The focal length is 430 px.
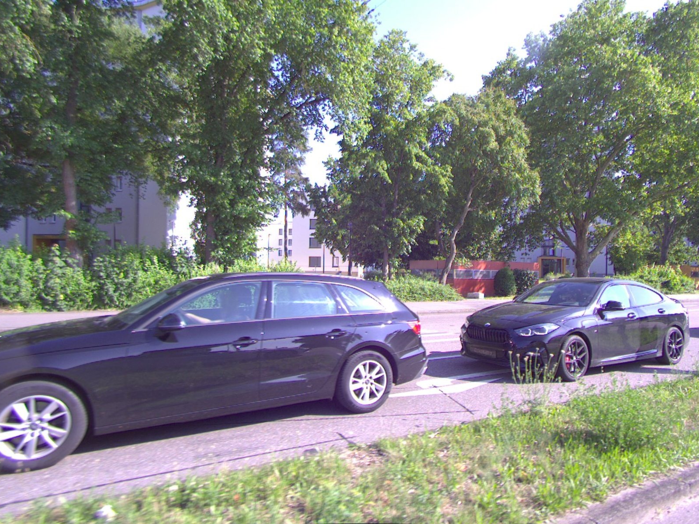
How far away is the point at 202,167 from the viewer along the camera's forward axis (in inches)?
648

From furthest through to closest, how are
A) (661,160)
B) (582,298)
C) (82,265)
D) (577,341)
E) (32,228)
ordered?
(32,228)
(661,160)
(82,265)
(582,298)
(577,341)

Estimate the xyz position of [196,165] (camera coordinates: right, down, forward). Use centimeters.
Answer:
(-576, -350, 1655)

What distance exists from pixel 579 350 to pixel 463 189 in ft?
70.7

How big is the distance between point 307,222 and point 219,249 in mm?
51778

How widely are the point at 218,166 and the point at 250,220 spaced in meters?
3.25

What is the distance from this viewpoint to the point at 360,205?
22.1 meters

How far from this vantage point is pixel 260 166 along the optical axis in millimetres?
18470

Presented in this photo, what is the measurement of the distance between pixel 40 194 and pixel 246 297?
19439mm

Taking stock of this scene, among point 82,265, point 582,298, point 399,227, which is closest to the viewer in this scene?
point 582,298

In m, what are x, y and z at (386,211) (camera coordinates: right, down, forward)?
(1.84, -2.36, 20.96)

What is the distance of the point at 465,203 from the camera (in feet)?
74.0

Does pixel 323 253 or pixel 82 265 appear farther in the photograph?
pixel 323 253

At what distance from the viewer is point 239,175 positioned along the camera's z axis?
1704 cm

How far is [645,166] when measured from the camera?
2761 cm

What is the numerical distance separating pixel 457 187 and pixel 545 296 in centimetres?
1646

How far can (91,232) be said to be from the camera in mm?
15612

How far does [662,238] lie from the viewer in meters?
60.1

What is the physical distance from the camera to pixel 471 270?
1079 inches

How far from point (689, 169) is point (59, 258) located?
33.5 meters

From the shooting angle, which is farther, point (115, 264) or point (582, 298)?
point (115, 264)

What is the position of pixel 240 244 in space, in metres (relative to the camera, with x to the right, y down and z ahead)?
(-4.51, -0.71, 18.09)

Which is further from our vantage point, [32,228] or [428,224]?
[32,228]
